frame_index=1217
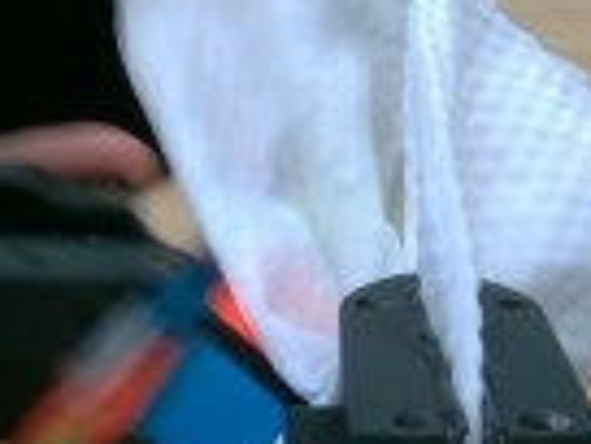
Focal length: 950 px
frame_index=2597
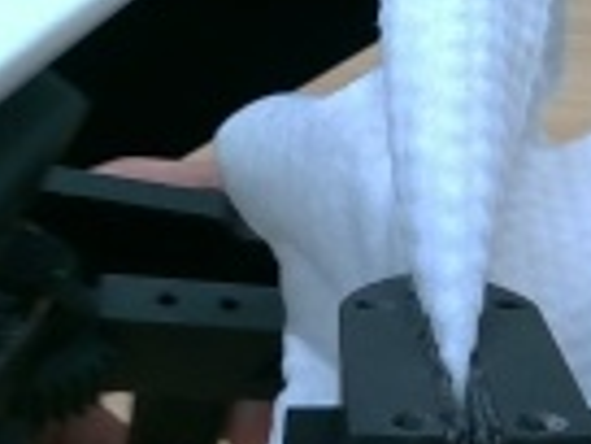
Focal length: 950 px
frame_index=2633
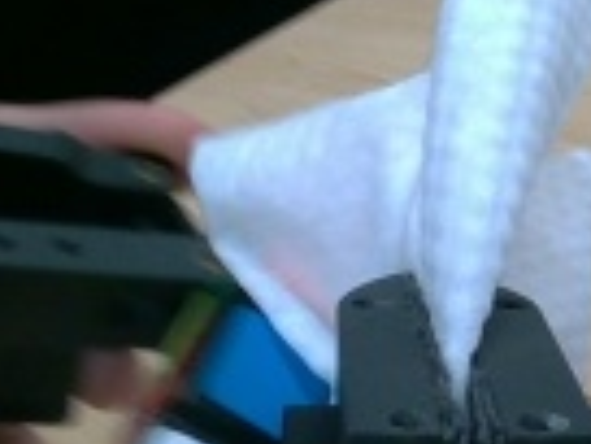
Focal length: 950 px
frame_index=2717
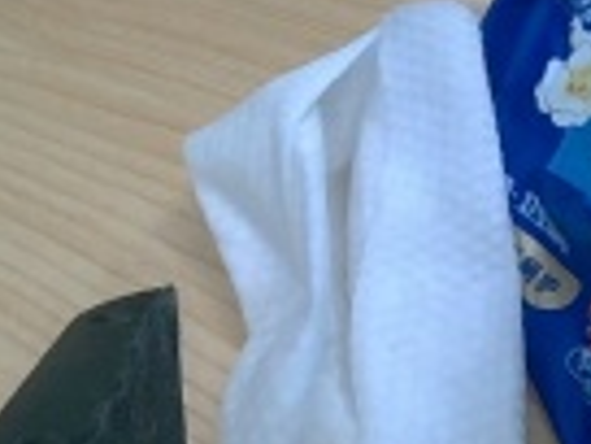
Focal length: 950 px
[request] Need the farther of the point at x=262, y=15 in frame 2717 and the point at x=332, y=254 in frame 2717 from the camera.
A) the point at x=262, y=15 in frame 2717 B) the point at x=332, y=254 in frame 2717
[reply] A)
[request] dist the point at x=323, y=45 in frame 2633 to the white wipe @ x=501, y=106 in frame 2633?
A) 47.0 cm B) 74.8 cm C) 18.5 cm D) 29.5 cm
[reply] A)
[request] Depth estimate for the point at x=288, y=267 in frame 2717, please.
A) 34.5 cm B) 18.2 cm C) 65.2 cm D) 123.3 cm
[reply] B)
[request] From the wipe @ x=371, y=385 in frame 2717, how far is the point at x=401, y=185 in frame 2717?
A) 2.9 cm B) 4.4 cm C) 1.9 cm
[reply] B)
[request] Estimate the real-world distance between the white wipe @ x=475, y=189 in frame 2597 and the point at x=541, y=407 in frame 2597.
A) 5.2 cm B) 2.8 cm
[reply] B)
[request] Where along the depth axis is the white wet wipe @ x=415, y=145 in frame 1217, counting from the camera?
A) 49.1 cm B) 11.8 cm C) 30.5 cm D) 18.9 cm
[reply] B)
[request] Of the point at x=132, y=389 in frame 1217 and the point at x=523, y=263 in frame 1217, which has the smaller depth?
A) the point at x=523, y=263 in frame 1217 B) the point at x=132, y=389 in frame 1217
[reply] A)
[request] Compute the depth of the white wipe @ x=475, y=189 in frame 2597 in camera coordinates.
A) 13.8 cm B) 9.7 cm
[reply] B)
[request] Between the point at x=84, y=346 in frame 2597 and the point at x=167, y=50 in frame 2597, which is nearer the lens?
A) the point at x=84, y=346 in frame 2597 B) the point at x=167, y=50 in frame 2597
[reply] A)
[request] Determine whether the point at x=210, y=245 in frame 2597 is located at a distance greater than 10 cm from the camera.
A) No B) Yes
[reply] B)
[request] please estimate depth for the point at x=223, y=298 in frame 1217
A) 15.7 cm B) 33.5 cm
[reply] A)
